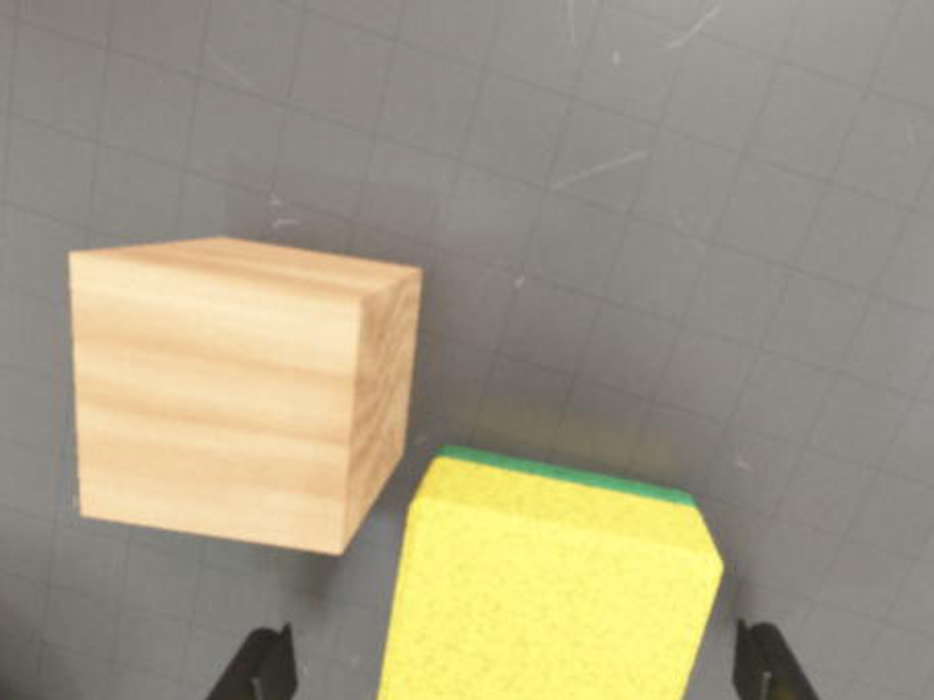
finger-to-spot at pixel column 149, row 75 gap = 13.5 centimeters
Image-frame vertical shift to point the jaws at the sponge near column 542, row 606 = up
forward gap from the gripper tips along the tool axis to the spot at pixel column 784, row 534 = 0.7 centimeters
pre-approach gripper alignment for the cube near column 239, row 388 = left: 3.8 centimeters / up: 6.8 centimeters
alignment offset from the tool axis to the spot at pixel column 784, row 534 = right: 5.9 centimeters / up: 2.4 centimeters
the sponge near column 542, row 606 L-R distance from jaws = right: 0.6 centimeters
